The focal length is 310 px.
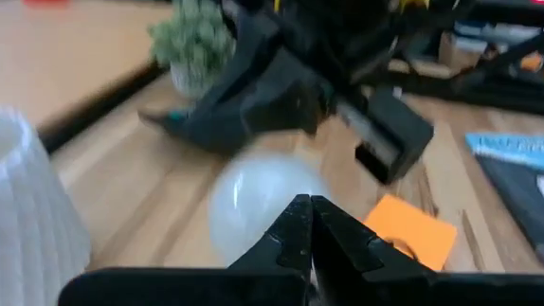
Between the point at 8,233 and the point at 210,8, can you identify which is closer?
the point at 8,233

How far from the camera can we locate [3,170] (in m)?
0.161

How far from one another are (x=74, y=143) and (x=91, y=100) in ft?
0.394

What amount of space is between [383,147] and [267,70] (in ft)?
0.246

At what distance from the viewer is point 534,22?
74.9 centimetres

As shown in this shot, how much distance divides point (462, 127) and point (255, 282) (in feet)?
1.766

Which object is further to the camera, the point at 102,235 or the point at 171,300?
the point at 102,235

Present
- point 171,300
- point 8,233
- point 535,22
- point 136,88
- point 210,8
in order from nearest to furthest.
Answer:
point 171,300 < point 8,233 < point 210,8 < point 136,88 < point 535,22

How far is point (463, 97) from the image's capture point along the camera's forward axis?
1.784ft

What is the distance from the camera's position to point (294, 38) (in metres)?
0.179

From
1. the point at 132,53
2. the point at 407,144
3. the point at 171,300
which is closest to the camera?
the point at 171,300

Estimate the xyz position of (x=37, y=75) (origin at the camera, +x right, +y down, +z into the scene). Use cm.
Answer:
(-41.2, -13.7, 53.6)

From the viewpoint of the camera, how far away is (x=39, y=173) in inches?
7.30

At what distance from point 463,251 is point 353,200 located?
11.3cm

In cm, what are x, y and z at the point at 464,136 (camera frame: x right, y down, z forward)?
(28.8, -2.4, 45.5)

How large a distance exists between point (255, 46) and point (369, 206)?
8.76 inches

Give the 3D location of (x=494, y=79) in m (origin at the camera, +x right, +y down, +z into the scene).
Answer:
(0.429, -0.143, 0.586)

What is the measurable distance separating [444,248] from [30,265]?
0.323 meters

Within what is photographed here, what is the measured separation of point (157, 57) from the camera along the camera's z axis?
0.431 metres

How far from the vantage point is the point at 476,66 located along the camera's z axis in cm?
52.7

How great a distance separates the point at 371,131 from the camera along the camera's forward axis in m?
0.160

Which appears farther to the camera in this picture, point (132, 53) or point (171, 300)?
point (132, 53)

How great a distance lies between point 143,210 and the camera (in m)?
0.302
